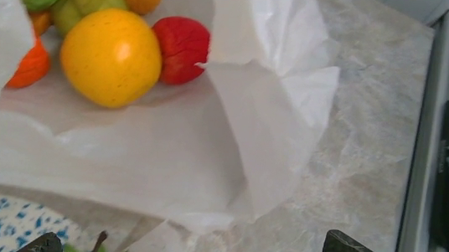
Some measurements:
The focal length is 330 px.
Question: Say how the jaws should travel, in their own frame, to arrive at the fruits at pixel (112, 55). I need it in inches. Roughly is fine. Reply in plain English.
Answer: About 2 in to the left, 1 in up and 7 in forward.

